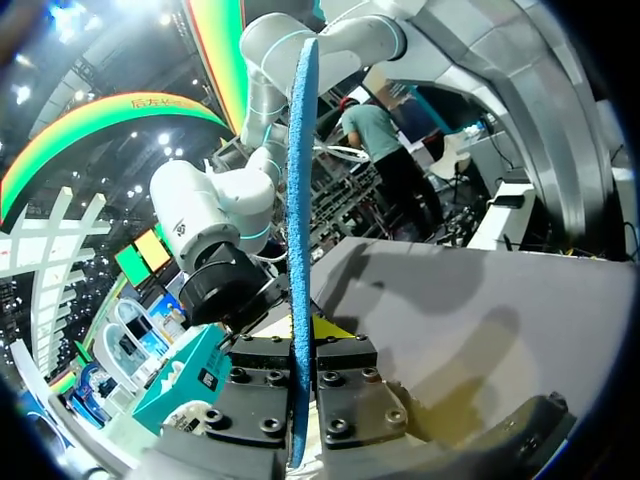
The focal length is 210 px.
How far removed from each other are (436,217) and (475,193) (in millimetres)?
517

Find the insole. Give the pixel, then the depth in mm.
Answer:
[298,200], 74 mm

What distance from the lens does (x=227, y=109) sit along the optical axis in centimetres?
457.9

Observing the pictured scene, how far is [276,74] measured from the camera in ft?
0.848

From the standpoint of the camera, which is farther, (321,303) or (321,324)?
(321,303)

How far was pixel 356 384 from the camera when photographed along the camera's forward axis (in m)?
0.062

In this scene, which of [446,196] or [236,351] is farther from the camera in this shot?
[446,196]

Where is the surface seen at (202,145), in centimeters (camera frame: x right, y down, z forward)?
(-338.1, -287.5, 541.0)

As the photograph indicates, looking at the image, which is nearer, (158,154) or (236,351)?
(236,351)

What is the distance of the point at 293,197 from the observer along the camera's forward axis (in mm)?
74

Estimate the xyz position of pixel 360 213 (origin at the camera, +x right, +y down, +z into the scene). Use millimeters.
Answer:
(574, -311, 2506)

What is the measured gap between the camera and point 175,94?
132.21 inches

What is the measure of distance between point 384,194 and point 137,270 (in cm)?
756.4

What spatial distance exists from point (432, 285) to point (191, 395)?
1.746ft

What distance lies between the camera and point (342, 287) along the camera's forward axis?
1.841 ft

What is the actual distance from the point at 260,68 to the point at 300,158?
33.0cm

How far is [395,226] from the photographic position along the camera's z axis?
8.515 ft

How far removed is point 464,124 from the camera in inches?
31.69
